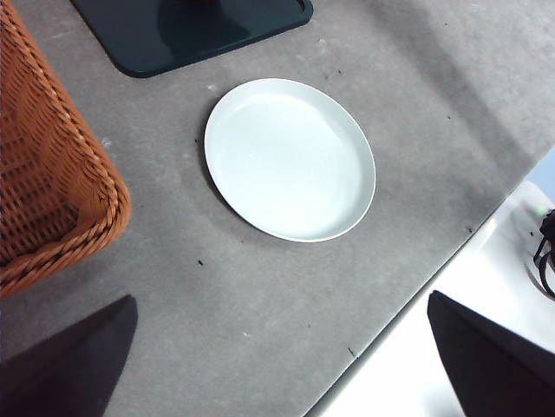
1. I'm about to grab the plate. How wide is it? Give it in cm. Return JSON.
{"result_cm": 18.9}
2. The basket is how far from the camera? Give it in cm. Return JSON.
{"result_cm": 31.8}
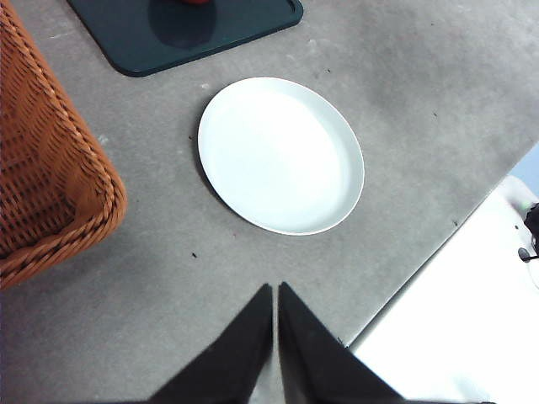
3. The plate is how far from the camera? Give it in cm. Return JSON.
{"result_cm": 41.9}
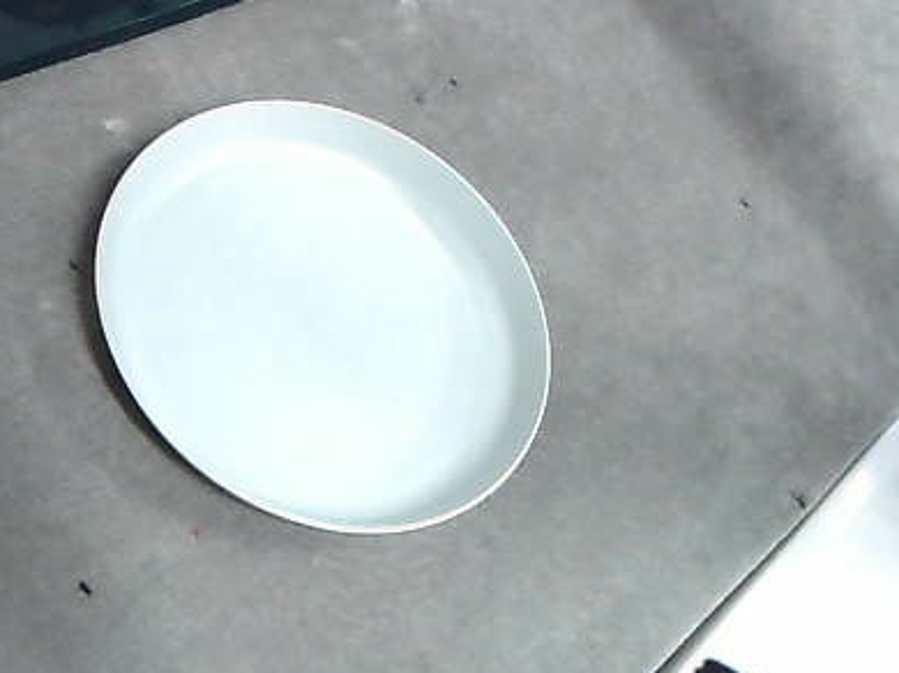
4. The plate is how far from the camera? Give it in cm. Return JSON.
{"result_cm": 41.9}
